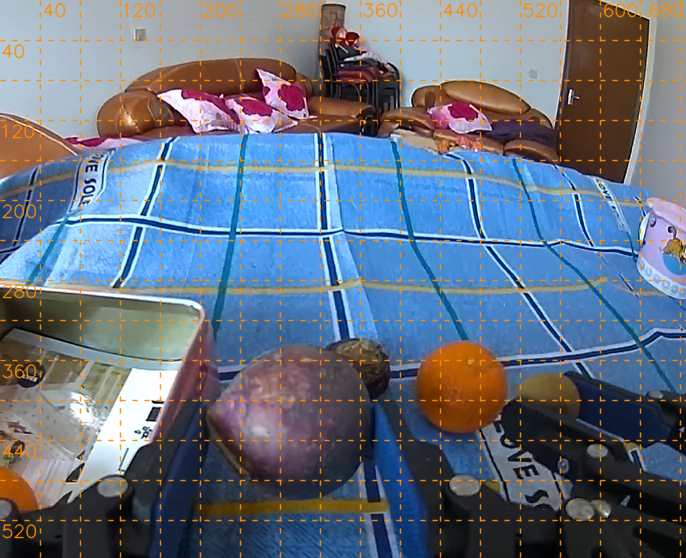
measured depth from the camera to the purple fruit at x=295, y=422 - 10 cm.
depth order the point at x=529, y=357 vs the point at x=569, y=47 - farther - The point at x=569, y=47.
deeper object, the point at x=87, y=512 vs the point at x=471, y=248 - The point at x=471, y=248.
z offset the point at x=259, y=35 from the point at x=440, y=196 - 267 cm.
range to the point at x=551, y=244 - 39 cm.
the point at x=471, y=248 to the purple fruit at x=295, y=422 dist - 30 cm.
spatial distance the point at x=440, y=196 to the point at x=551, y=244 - 13 cm.
